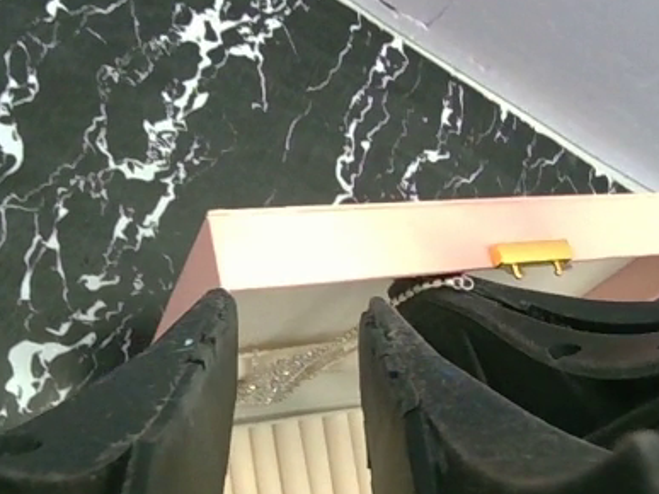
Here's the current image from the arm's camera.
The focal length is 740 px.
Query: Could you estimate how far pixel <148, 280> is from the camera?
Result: I'd say 0.456 m.
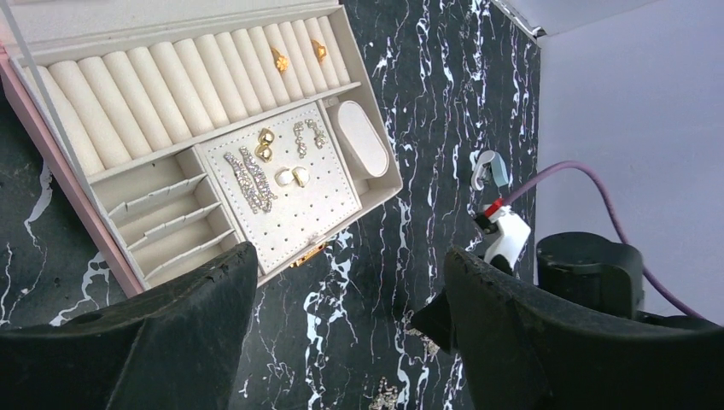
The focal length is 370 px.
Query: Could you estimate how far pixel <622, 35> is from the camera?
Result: I'd say 0.693 m.
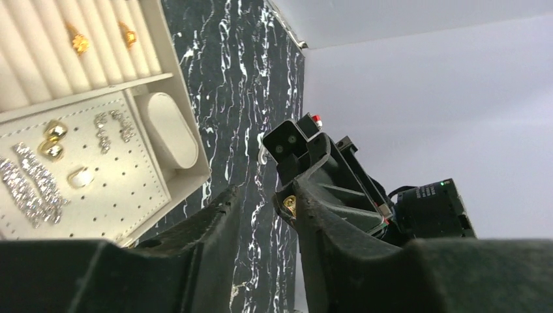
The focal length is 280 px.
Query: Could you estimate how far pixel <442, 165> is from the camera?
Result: I'd say 0.669 m.
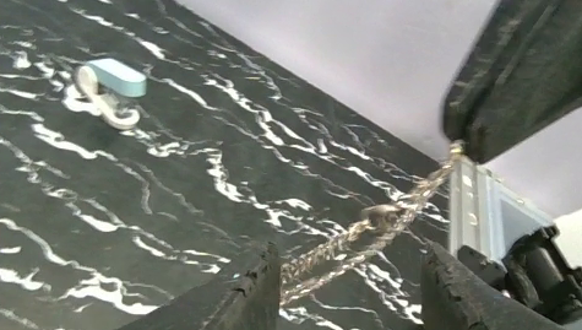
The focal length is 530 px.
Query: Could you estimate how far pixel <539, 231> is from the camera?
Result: I'd say 0.469 m.
